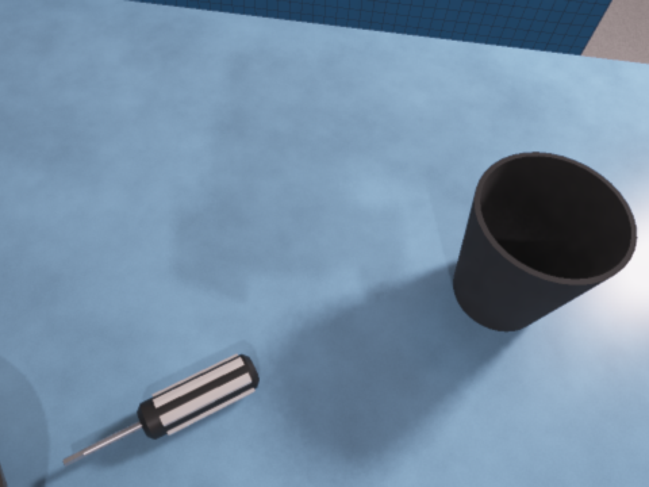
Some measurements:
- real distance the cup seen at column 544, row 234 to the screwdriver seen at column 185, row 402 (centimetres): 22.9
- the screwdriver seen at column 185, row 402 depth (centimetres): 27.7
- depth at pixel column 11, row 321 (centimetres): 31.5
